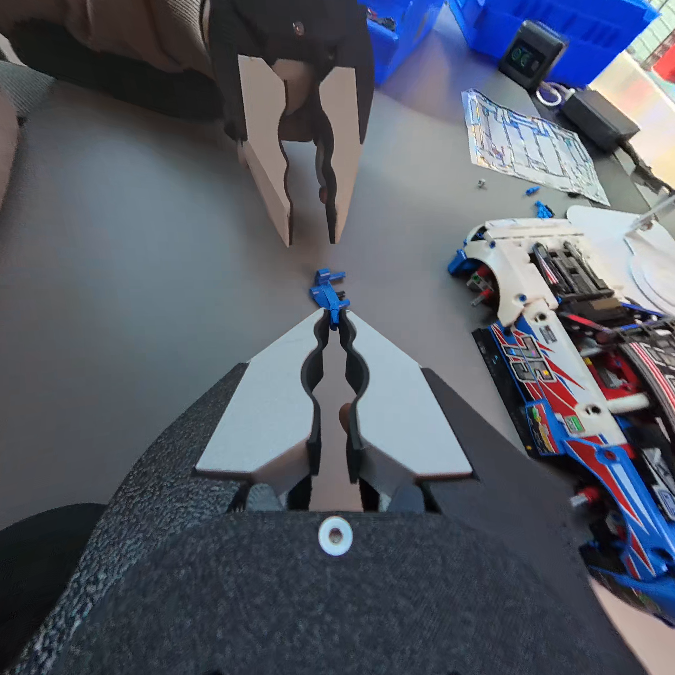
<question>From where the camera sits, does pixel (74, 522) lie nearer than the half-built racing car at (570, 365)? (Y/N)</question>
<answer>Y</answer>
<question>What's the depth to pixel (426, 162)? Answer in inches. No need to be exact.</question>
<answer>around 12 in</answer>
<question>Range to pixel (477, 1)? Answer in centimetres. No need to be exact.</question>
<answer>around 44 cm</answer>
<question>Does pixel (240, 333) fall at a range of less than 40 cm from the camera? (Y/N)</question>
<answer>Y</answer>
